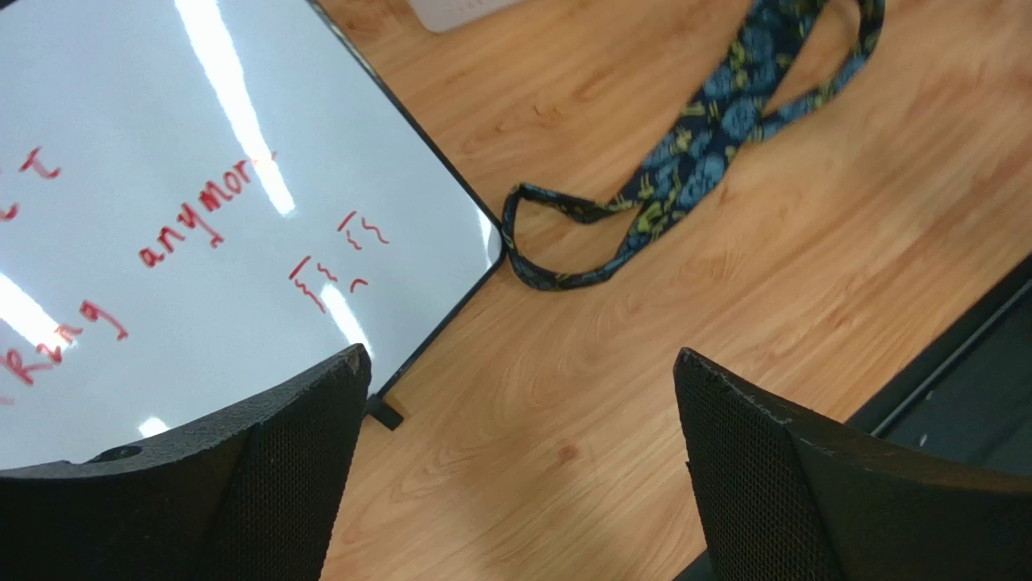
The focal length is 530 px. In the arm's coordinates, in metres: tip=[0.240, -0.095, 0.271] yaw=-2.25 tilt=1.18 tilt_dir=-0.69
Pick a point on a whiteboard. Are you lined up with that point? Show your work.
Whiteboard: pixel (245, 227)
Going straight down, the gripper lands at: (513, 425)
Offset right in the picture: about -0.170 m
Offset up in the picture: about 0.111 m
Picture right, in the arm's axes = (cos(yaw), sin(yaw)) = (cos(-2.25), sin(-2.25)) = (-0.628, -0.778)
Picture up, in the arm's axes = (-sin(yaw), cos(yaw)) = (0.778, -0.628)
Move = offset right * picture right + offset up * picture up = -0.170 * (-0.628, -0.778) + 0.111 * (0.778, -0.628) = (0.193, 0.063) m
Goal = tip + move = (0.240, -0.095) + (0.193, 0.063) = (0.433, -0.032) m
Distance to move = sqrt(0.193^2 + 0.063^2) = 0.203 m
Lined up (within 0.02 m)? 0.203 >= 0.02, so no
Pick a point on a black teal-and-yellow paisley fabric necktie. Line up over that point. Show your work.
Black teal-and-yellow paisley fabric necktie: pixel (721, 122)
Going straight down, the gripper lands at: (513, 425)
Offset right in the picture: about 0.185 m
Offset up in the picture: about 0.269 m
Picture right, in the arm's axes = (cos(yaw), sin(yaw)) = (cos(-2.25), sin(-2.25)) = (-0.628, -0.778)
Picture up, in the arm's axes = (-sin(yaw), cos(yaw)) = (0.778, -0.628)
Move = offset right * picture right + offset up * picture up = 0.185 * (-0.628, -0.778) + 0.269 * (0.778, -0.628) = (0.093, -0.313) m
Goal = tip + move = (0.240, -0.095) + (0.093, -0.313) = (0.333, -0.408) m
Distance to move = sqrt(0.093^2 + (-0.313)^2) = 0.327 m
Lined up to begin with (within 0.02 m)? 0.327 >= 0.02, so no
